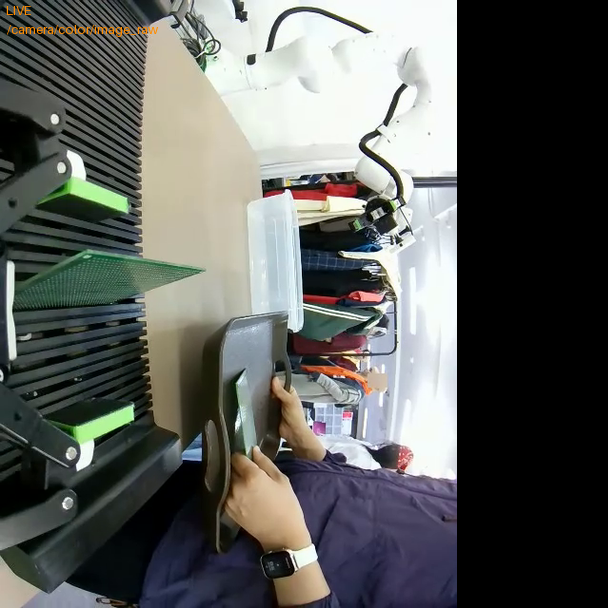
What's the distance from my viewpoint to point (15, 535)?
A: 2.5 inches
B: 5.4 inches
A
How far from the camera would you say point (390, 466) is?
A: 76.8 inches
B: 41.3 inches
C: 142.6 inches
A
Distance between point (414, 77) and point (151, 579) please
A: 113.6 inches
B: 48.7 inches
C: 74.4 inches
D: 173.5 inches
B
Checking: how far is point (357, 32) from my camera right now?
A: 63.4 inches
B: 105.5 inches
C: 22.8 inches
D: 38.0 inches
A
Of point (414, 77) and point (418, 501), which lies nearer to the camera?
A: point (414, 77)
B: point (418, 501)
B
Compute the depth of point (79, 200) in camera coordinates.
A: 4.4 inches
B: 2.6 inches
A
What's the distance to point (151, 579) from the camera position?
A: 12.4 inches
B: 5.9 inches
A
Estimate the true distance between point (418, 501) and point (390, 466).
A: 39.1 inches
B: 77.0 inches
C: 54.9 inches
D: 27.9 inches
B
